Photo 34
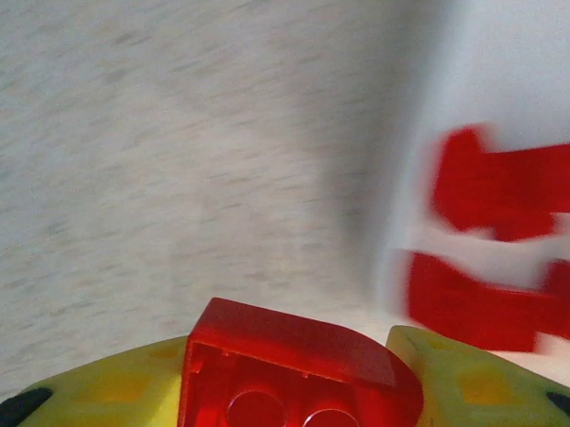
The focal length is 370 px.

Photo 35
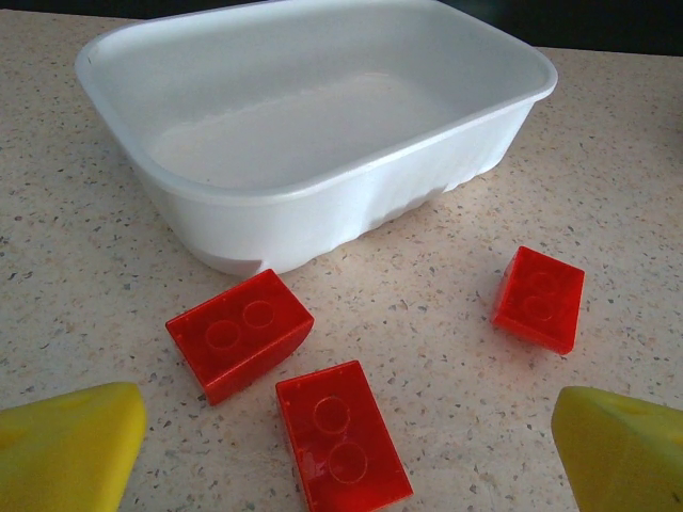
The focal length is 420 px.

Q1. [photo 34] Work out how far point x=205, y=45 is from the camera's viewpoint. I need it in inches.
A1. 7.0 inches.

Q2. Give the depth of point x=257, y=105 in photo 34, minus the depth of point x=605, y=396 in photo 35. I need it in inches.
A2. 4.0 inches.

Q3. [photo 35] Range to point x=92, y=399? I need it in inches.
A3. 3.2 inches.

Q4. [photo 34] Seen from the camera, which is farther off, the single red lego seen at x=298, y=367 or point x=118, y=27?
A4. Point x=118, y=27.

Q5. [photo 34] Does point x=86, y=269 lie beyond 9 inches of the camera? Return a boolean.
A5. False

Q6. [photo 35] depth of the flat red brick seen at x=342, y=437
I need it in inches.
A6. 5.4 inches.

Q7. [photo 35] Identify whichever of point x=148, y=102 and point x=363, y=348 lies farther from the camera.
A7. Point x=148, y=102.

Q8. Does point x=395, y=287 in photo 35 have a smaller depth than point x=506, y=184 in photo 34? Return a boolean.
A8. False

